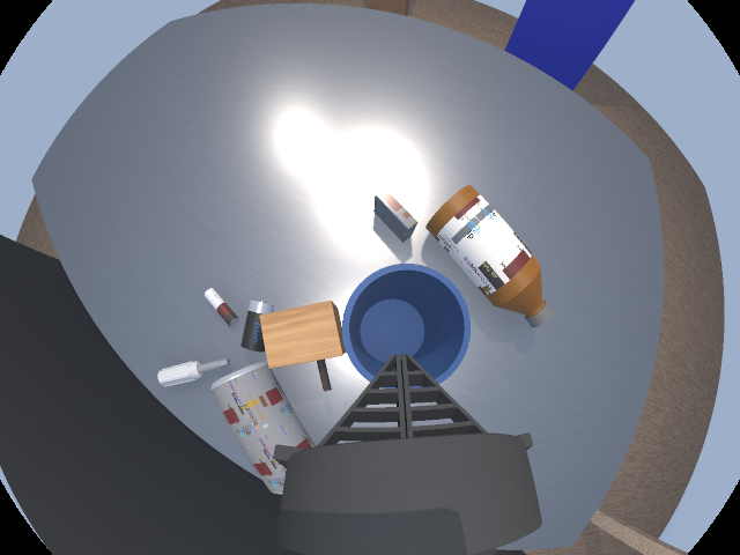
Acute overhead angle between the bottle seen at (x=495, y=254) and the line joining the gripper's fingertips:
51°
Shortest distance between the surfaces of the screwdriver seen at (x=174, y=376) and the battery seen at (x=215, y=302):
34mm
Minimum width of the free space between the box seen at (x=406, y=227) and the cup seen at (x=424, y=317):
56mm
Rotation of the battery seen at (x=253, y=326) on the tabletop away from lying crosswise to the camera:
80°
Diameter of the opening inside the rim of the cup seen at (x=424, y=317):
79mm
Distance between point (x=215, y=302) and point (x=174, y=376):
105mm
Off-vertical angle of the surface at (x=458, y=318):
2°
